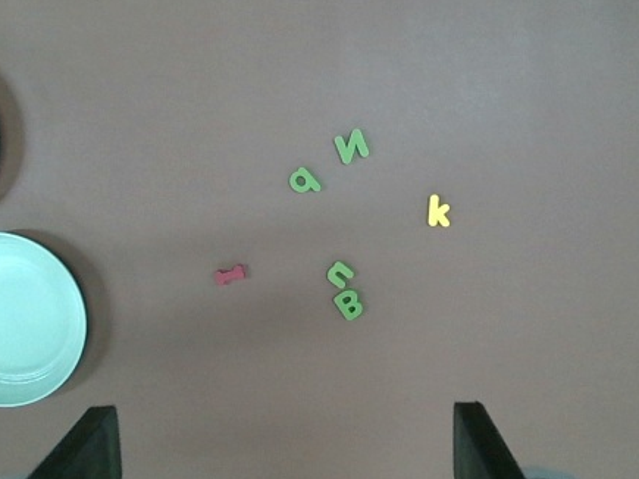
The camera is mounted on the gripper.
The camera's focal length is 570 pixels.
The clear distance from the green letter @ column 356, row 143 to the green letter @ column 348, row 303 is 0.137 m.
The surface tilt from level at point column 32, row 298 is 1°.
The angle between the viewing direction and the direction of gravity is 10°.
